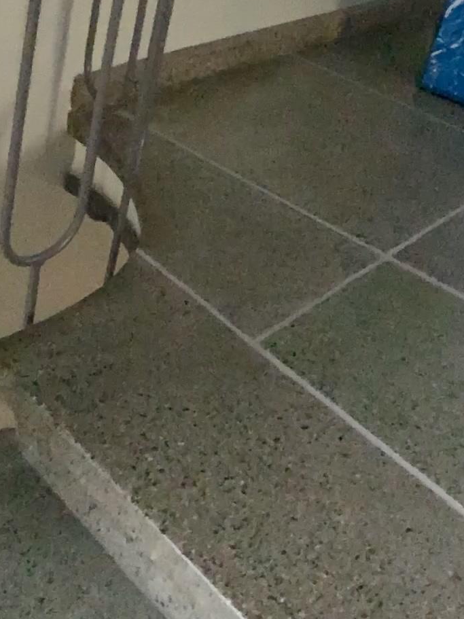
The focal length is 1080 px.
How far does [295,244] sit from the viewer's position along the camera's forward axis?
1872 millimetres

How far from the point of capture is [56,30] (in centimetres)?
199

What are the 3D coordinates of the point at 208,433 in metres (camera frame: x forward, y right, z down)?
(1.42, -0.03, 0.16)

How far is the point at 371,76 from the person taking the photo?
268cm

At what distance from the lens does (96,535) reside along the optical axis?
142cm

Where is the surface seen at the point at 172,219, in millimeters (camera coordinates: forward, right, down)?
(1861, -102, -156)

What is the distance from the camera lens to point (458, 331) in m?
1.76

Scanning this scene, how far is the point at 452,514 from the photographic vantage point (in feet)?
4.56

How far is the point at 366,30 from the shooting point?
2.95 metres

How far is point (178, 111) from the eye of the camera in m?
2.24

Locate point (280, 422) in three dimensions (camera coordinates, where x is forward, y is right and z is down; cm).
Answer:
(146, 6, 15)

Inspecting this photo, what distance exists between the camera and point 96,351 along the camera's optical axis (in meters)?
1.51
